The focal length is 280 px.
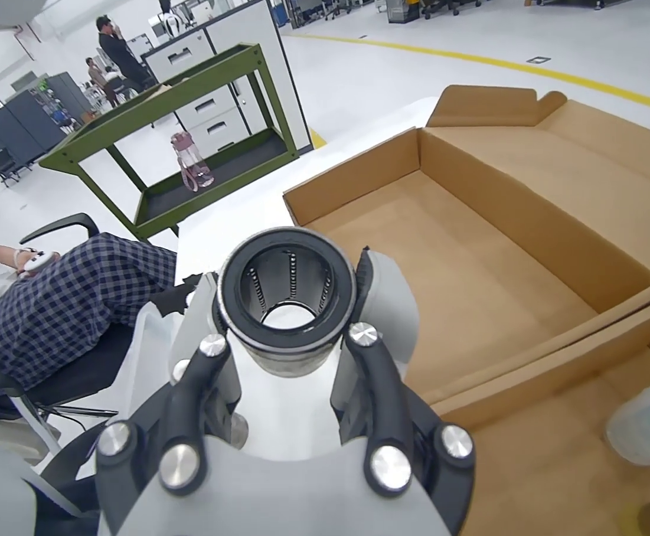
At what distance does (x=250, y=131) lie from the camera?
6.213 feet

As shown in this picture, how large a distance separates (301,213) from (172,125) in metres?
4.290

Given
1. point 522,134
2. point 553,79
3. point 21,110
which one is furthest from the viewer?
point 21,110

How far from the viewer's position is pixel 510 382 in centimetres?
17.8

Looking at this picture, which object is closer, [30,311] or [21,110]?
[30,311]

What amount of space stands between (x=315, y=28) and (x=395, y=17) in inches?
82.27

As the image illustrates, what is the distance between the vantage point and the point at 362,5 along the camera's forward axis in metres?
5.187

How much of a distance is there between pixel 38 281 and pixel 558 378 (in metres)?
0.793

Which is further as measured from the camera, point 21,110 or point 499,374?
point 21,110

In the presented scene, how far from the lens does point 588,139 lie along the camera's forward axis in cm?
39.2

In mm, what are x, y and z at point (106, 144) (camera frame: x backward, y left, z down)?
(-771, 657, -373)

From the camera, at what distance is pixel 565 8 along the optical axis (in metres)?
2.496

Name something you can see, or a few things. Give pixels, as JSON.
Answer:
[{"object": "bearing", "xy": [287, 294]}]

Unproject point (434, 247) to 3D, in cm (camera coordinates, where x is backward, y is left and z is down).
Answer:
(-34.4, -12.7, -2.5)

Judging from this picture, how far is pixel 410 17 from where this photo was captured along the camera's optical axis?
11.605ft

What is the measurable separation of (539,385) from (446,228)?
0.208 m

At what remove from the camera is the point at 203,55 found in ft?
4.970

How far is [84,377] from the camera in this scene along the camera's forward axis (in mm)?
550
